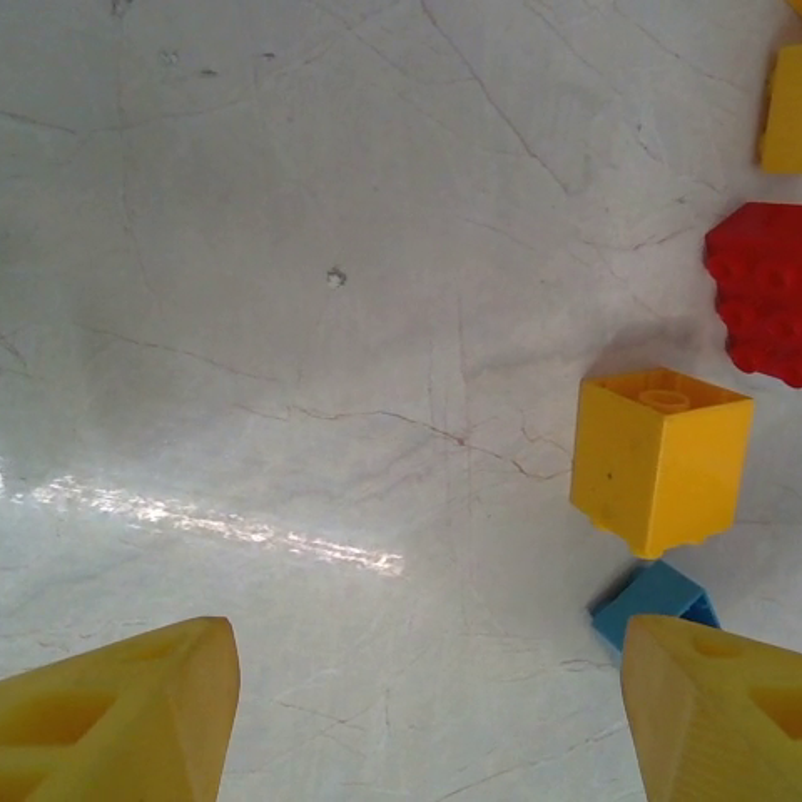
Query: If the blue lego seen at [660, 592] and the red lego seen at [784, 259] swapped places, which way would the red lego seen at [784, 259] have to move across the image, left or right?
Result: left
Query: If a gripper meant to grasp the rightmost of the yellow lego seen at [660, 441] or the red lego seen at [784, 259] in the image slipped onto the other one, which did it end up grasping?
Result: the yellow lego
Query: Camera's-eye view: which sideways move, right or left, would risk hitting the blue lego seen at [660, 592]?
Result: right
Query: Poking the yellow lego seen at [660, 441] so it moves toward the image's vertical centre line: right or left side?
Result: right
